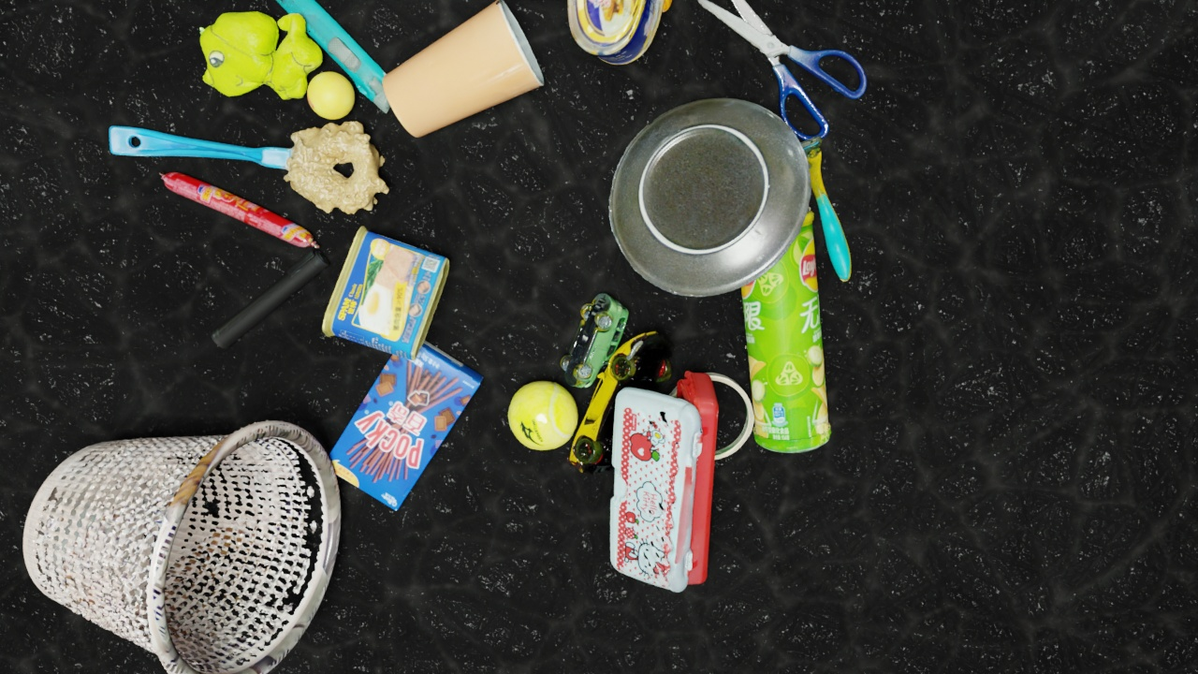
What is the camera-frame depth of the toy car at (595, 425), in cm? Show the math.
Edges: (662, 334), (571, 463)
Actual size across the view ≈ 14.7 cm
Apparent size = √((662 - 571)² + (463 - 334)²) = 158 px
Focal length ≈ 860 px
Depth = focal length · actual size / apparent size = 860 · 14.7 / 158 = 80.0 cm
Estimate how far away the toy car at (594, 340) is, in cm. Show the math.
Edges: (609, 294), (572, 386)
Actual size across the view ≈ 9.2 cm
Apparent size = √((609 - 572)² + (386 - 294)²) = 99 px
Depth = focal length · actual size / apparent size = 860 · 9.2 / 99 = 79.9 cm
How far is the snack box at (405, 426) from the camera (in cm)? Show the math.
Edges: (446, 353), (358, 488)
Actual size across the view ≈ 15.5 cm
Apparent size = √((446 - 358)² + (488 - 353)²) = 161 px
Depth = focal length · actual size / apparent size = 860 · 15.5 / 161 = 82.8 cm
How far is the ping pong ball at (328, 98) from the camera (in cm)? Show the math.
Edges: (306, 95), (355, 95)
Actual size across the view ≈ 4.3 cm
Apparent size = 355 - 306 = 49 px
Depth = focal length · actual size / apparent size = 860 · 4.3 / 49 = 75.5 cm
